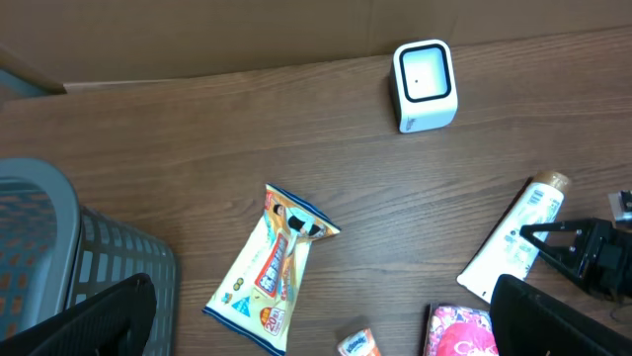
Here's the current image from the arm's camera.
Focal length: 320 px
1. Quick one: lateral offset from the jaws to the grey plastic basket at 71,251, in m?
The sideways correction needed to align the end effector with the grey plastic basket at 71,251 is 0.191m to the left.
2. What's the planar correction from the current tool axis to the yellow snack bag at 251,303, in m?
The sideways and vertical offset from the gripper's axis to the yellow snack bag at 251,303 is 0.095m to the left and 0.291m down.
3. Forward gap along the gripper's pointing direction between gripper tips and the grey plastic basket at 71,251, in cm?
The forward distance from the fingertips along the approach axis to the grey plastic basket at 71,251 is 12.6cm.
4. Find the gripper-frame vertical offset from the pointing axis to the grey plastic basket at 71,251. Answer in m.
The up/down move of the end effector in its own frame that lines it up with the grey plastic basket at 71,251 is 0.088m down.
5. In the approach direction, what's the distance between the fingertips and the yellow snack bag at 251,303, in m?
The approach-axis offset between the TCP and the yellow snack bag at 251,303 is 0.264m.
